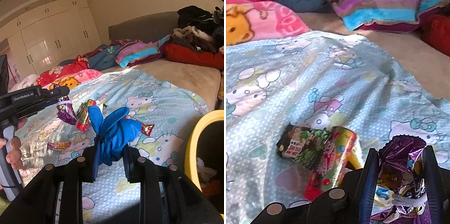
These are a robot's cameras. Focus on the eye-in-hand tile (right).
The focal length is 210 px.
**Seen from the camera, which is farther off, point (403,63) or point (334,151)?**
point (403,63)

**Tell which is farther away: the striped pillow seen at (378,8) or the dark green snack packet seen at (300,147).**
striped pillow

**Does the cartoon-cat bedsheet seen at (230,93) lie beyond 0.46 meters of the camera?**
no

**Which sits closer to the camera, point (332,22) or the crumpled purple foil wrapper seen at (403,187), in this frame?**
crumpled purple foil wrapper seen at (403,187)

